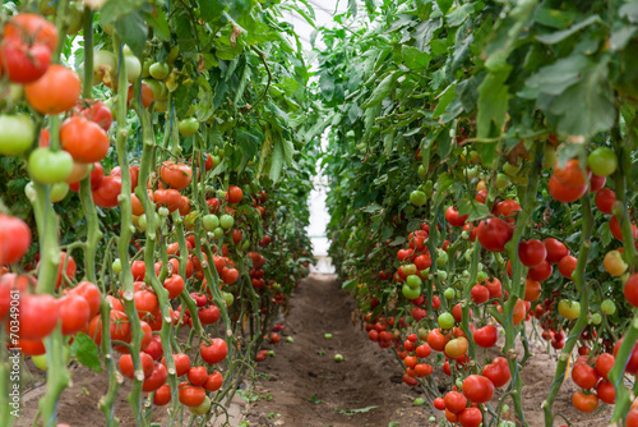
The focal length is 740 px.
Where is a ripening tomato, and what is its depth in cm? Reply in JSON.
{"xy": [54, 91], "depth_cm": 100.6}
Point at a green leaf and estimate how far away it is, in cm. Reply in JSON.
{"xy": [586, 104], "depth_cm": 102.5}
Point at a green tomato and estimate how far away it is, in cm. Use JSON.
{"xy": [50, 165], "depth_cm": 100.9}
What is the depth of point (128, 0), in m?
1.099
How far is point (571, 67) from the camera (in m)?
1.023
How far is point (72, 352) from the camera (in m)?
1.142
